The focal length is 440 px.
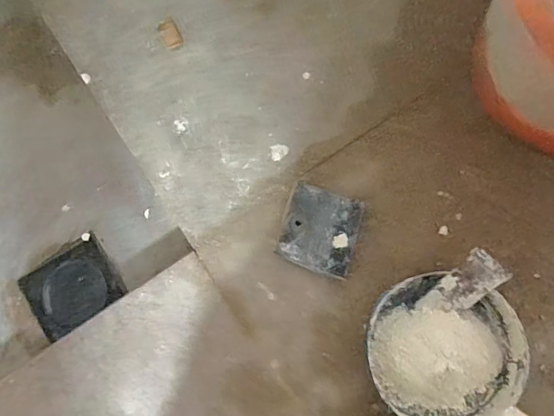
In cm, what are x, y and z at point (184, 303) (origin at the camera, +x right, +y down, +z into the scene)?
(-9.2, 9.4, 43.5)

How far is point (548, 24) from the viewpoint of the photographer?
28.3 cm

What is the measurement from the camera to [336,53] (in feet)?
1.583

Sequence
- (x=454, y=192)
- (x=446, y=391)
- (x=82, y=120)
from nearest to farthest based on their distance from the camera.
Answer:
(x=446, y=391), (x=454, y=192), (x=82, y=120)

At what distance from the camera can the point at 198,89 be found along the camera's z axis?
476 millimetres

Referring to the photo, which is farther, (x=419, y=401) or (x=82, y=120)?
(x=82, y=120)

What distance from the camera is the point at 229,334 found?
1.416 ft

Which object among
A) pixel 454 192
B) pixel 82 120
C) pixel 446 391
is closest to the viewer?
pixel 446 391

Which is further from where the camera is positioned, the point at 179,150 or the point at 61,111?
the point at 61,111

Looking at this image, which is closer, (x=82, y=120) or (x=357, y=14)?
(x=357, y=14)

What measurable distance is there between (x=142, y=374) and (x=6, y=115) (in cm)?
38.3

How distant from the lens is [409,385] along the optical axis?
40.6cm

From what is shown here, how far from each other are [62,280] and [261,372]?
275 millimetres

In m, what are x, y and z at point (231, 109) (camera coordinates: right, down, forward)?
(-0.049, -0.105, 0.472)

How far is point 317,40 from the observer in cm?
48.6

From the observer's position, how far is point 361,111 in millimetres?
469

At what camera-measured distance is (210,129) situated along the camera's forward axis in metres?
0.468

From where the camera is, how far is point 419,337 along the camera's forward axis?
15.91 inches

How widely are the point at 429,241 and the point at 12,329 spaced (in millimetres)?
486

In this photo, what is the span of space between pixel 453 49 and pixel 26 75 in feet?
1.743

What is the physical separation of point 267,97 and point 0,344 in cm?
42.2

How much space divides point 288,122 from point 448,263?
0.219 meters

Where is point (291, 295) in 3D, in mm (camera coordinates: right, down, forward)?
(15, 86, 437)
